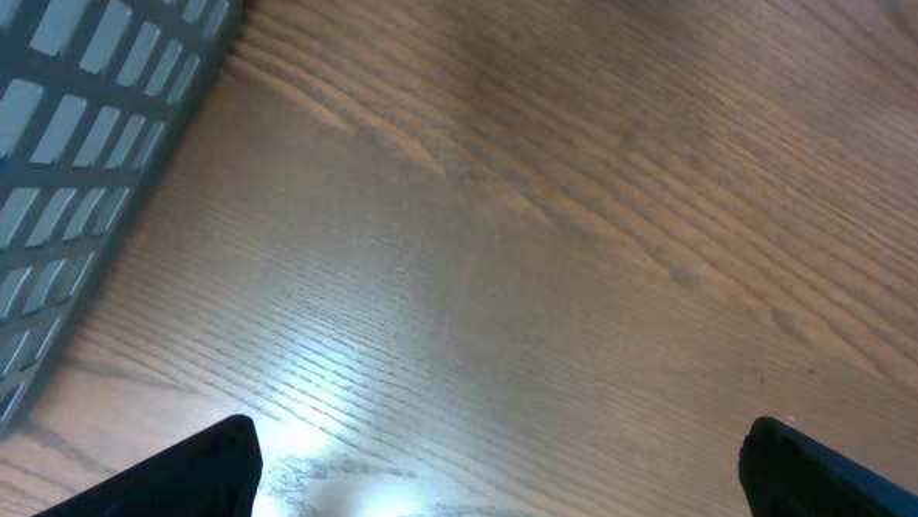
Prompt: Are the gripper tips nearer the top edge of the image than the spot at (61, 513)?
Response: Yes

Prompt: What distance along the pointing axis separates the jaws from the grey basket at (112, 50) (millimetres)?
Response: 126

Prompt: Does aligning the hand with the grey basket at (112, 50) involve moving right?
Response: No

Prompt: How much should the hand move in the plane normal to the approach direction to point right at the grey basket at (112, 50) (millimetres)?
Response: left by 141 and up by 63

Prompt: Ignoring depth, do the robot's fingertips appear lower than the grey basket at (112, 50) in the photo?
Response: Yes

